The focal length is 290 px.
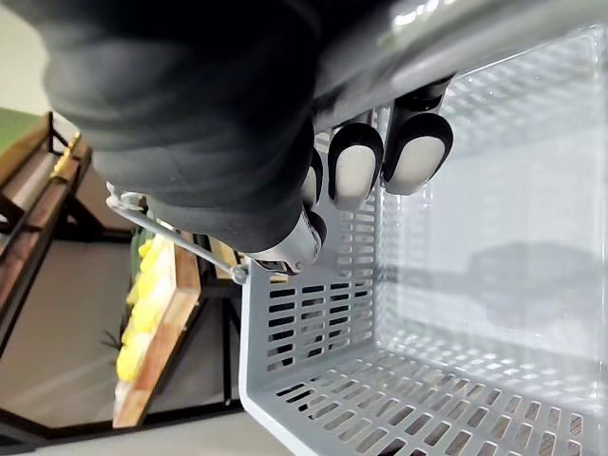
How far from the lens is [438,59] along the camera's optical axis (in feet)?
0.20

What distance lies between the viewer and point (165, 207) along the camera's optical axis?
0.07 metres

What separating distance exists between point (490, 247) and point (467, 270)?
31 mm

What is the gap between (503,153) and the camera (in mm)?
262

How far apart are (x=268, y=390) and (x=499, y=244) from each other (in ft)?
0.85

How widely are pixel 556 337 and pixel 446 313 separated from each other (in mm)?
90

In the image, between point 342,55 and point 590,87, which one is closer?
point 342,55

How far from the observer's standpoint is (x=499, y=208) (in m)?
0.27

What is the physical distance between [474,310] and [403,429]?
138 millimetres

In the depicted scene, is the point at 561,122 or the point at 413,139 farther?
the point at 561,122

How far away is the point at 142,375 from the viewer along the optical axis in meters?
0.78

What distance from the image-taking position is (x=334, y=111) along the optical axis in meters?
0.08

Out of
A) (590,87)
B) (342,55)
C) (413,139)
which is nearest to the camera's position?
(342,55)

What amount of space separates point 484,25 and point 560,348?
0.938 ft

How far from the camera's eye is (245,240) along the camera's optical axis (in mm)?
86

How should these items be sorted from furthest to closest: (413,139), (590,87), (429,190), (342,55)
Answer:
(429,190) → (590,87) → (413,139) → (342,55)

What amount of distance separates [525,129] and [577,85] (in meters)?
0.04

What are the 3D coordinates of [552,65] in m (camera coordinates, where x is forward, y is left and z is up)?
(0.227, -0.207, 0.138)

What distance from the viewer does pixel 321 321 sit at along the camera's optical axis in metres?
0.32

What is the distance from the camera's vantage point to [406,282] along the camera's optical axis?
336mm

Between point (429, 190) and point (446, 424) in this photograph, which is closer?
point (446, 424)

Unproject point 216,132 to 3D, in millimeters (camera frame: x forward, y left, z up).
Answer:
(52, 14, 19)

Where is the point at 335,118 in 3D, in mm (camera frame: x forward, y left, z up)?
(80, -11, 33)
